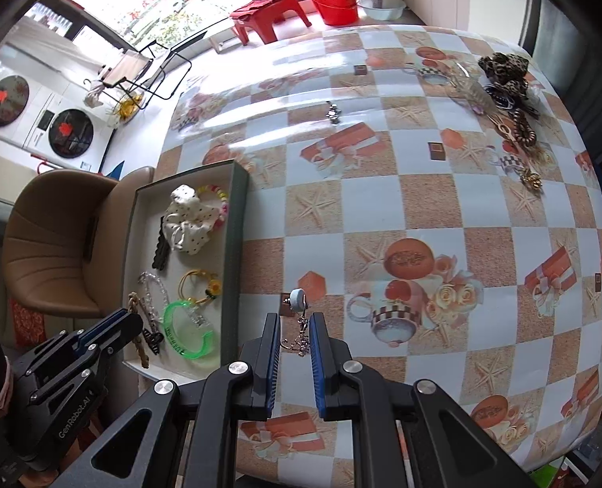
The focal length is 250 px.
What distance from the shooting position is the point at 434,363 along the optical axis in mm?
196

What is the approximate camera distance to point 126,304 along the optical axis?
0.308 metres

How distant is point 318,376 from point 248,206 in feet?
0.836

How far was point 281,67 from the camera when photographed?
1.123 feet

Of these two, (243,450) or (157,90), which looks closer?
(243,450)

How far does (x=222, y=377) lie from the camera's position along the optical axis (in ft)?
0.215

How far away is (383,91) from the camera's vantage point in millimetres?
280

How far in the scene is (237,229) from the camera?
282 millimetres

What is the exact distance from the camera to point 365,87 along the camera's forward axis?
0.289 meters

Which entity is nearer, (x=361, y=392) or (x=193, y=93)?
(x=361, y=392)

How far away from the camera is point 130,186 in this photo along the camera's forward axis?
24.08 inches

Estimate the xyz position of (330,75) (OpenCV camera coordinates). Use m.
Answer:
(0.047, -0.261, 0.309)

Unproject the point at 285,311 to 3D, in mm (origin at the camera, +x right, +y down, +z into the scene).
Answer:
(-16, 73, 256)

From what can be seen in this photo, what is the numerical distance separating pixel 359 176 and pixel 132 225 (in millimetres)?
352

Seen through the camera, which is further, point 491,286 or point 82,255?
point 82,255

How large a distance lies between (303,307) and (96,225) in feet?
2.942

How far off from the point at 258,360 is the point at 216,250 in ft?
0.785

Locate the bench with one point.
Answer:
(418, 211)
